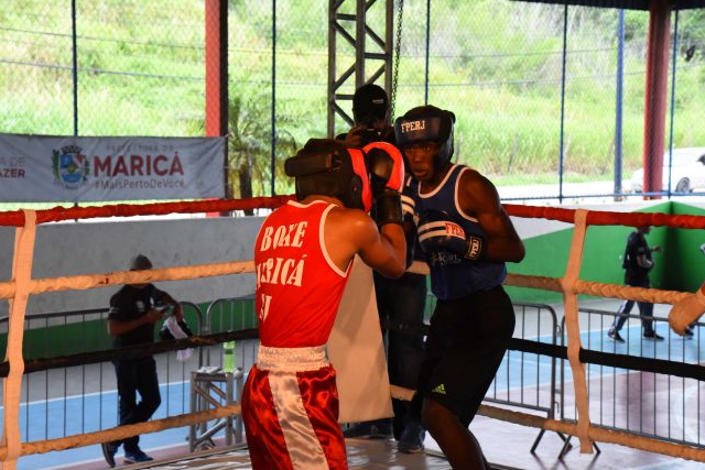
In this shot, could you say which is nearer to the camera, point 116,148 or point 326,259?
point 326,259

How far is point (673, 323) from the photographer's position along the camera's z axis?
3.23 metres

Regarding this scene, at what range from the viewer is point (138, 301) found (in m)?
7.42

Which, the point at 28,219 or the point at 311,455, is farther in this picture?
the point at 28,219

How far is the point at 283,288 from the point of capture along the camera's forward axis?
3197mm

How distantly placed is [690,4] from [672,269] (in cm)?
432

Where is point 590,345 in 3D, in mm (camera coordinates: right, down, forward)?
(2681, 1238, 12312)

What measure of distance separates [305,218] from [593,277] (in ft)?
45.1

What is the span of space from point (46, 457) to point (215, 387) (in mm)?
1392

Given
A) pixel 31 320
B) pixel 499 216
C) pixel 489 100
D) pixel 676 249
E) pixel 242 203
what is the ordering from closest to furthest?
pixel 499 216, pixel 242 203, pixel 31 320, pixel 676 249, pixel 489 100

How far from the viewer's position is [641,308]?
1285cm

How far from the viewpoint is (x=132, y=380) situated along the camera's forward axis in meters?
7.24

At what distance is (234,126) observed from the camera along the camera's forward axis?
14974 mm

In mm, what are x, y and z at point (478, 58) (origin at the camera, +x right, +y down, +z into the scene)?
(2497, -3490, 21664)

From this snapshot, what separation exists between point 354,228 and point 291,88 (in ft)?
54.5

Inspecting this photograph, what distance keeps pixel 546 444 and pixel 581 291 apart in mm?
3769

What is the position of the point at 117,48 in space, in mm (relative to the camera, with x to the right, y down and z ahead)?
(-3588, -2840, 16665)

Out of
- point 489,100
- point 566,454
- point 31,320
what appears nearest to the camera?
point 566,454

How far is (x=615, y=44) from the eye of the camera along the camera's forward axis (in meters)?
22.8

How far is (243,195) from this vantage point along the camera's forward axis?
13.8 meters

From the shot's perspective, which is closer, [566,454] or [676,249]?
[566,454]

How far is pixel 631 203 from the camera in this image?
1702 cm

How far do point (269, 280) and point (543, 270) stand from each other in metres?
13.0
